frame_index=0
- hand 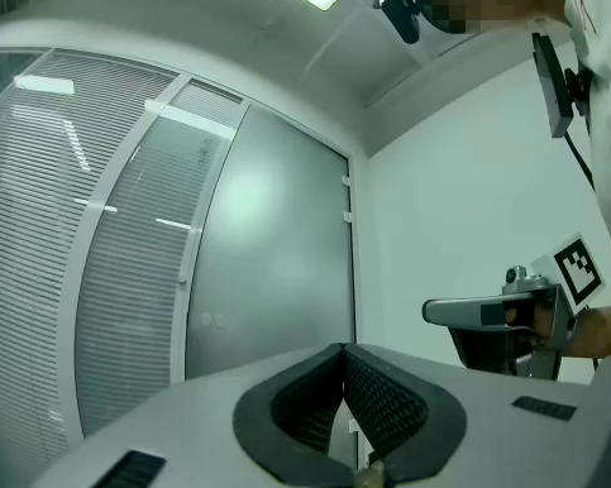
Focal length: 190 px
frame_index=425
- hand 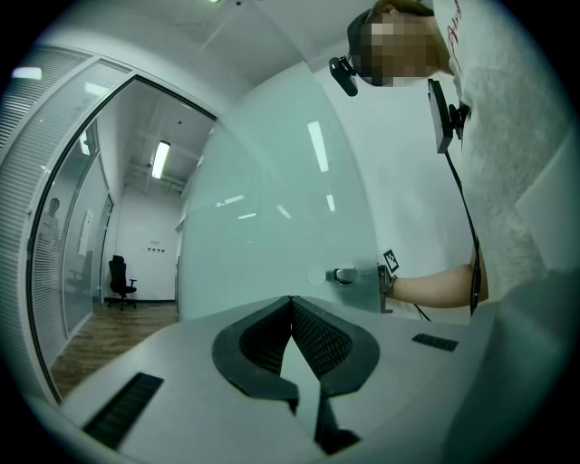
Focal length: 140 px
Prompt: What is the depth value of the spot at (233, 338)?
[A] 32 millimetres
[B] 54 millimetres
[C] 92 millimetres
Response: [B] 54 millimetres

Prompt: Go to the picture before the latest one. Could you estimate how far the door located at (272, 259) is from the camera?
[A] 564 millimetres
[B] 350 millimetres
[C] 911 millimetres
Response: [C] 911 millimetres

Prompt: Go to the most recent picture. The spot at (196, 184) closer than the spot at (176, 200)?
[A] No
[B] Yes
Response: [B] Yes

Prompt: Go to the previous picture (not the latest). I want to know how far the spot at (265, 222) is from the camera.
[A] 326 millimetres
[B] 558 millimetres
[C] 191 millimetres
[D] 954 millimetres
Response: [D] 954 millimetres

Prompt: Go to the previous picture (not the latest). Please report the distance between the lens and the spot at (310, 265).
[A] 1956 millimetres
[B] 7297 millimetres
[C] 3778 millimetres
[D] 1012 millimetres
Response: [D] 1012 millimetres

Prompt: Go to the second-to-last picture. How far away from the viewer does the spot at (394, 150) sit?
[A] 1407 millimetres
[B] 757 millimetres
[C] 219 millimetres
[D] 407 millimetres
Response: [A] 1407 millimetres

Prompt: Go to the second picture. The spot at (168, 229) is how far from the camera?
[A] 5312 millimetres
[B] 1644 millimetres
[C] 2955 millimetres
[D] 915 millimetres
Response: [C] 2955 millimetres

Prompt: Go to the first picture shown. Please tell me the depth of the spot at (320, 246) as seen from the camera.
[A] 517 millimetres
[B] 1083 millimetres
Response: [B] 1083 millimetres

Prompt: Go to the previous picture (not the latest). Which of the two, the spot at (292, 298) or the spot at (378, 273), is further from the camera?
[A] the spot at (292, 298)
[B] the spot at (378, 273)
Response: [B] the spot at (378, 273)

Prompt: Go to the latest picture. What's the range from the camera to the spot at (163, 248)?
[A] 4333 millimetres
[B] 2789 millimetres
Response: [B] 2789 millimetres

